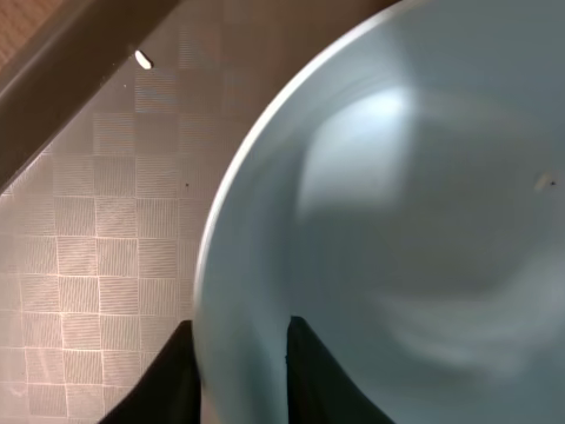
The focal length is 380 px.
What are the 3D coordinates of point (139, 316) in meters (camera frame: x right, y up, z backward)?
(-0.045, -0.033, -0.116)

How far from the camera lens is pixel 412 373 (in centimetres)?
12.2

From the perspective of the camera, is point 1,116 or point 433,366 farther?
point 433,366

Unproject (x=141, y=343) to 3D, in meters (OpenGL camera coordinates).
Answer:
(-0.045, -0.042, -0.118)

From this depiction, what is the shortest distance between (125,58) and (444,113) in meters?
0.090

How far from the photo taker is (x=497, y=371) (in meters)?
0.123

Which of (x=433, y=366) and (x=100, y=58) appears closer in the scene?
(x=100, y=58)

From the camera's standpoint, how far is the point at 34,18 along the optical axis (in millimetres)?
99

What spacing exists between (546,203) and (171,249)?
111 mm

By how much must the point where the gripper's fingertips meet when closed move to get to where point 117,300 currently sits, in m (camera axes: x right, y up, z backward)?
(-0.042, 0.007, -0.020)

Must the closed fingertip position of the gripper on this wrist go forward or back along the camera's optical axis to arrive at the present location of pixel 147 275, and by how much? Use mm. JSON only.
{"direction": "forward", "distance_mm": 20}

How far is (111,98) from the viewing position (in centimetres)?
10.4

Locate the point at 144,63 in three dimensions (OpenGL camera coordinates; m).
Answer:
(-0.039, 0.042, -0.103)

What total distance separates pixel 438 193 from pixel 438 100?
1.03 inches

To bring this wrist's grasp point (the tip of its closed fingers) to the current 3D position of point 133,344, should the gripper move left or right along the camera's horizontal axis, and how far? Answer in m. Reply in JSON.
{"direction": "left", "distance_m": 0.038}

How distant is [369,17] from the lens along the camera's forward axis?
0.107 m

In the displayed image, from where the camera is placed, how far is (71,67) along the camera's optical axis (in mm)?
102

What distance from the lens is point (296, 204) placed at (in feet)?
0.366

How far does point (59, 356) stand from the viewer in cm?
11.6

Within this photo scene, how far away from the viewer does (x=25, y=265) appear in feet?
0.361

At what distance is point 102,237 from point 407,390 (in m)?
0.105

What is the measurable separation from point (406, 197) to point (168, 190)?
0.069m

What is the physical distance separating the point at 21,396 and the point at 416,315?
0.129 m

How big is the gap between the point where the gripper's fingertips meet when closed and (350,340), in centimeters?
3.9
